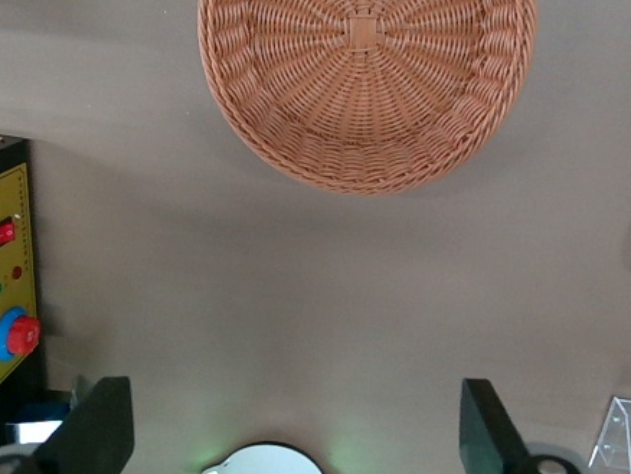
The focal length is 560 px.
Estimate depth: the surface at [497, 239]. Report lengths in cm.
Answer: It's 59.8 cm away.
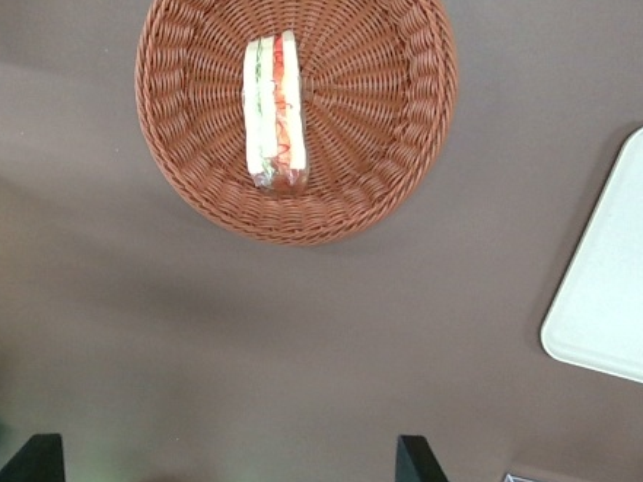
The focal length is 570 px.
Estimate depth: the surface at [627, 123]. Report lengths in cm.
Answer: It's 58.3 cm away.
